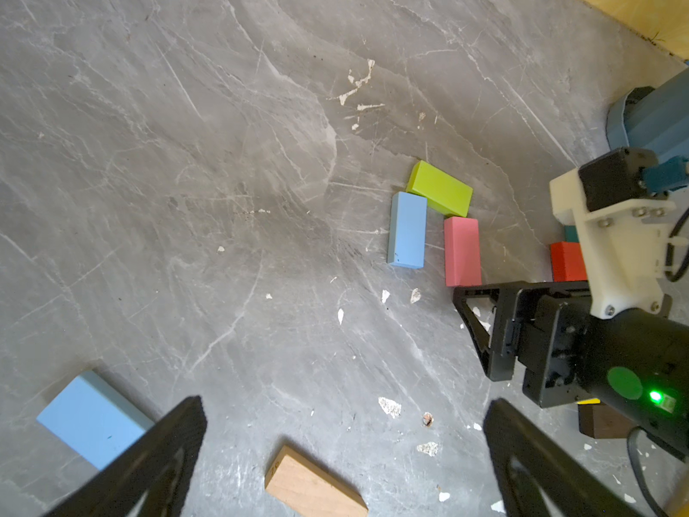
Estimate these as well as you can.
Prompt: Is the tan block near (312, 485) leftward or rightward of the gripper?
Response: Left!

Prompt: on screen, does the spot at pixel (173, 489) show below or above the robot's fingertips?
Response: The spot at pixel (173, 489) appears below the robot's fingertips in the photo.

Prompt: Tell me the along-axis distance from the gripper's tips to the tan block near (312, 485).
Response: The tan block near (312, 485): 4.8 centimetres.

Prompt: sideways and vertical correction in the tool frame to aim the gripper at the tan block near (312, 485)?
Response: Move the gripper 1.8 centimetres to the left and 14.0 centimetres down.

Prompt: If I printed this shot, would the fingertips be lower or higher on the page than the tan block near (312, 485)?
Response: In the shot, the fingertips appear higher than the tan block near (312, 485).

